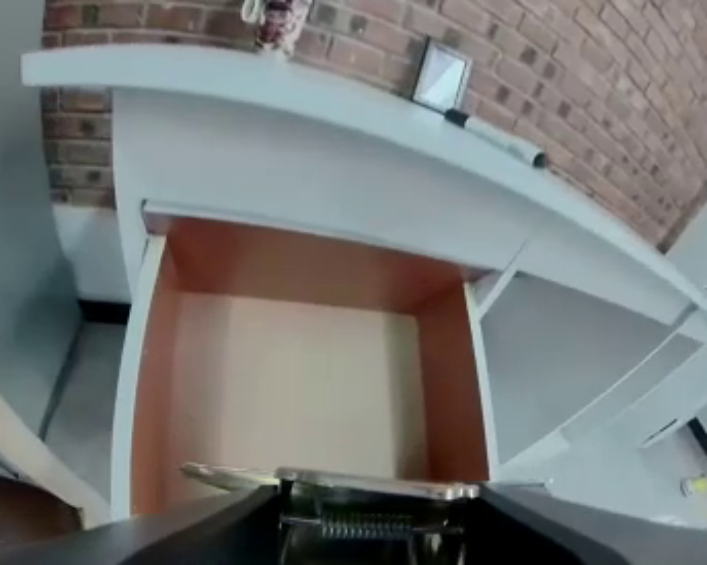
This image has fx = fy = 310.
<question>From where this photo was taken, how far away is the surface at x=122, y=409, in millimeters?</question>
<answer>159 mm</answer>
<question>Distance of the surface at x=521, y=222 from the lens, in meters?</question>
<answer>0.236 m</answer>
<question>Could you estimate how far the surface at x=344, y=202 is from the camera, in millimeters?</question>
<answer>214 mm</answer>
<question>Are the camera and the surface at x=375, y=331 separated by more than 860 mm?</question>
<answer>no</answer>
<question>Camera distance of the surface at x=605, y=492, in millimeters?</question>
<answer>749 mm</answer>
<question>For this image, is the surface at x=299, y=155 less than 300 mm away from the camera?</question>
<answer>yes</answer>
